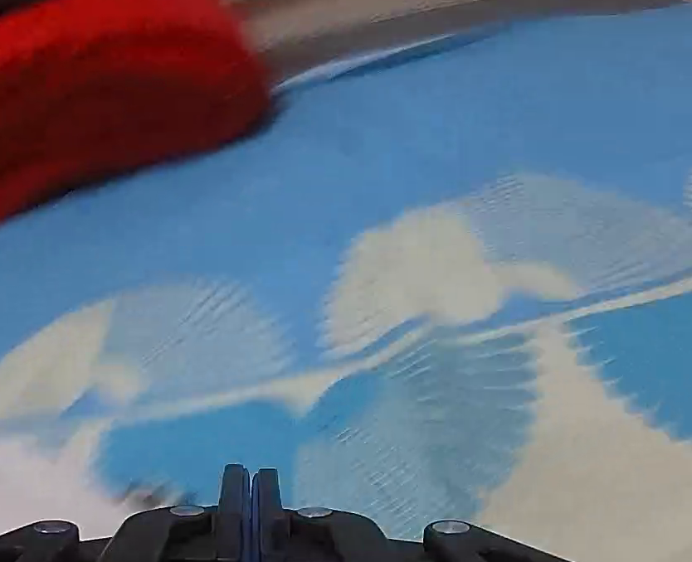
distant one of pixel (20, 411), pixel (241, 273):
pixel (241, 273)
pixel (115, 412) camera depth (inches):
14.6
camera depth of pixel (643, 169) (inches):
18.3
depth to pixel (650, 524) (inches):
8.9
